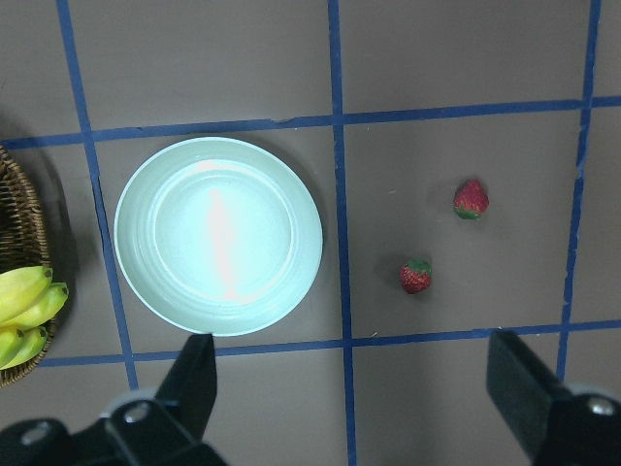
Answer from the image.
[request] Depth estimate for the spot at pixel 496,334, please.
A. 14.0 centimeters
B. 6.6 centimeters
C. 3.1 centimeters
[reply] A
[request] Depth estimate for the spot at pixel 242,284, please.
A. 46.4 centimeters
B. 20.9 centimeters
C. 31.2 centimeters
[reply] A
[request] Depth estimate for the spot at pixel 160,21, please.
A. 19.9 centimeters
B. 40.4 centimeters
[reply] B
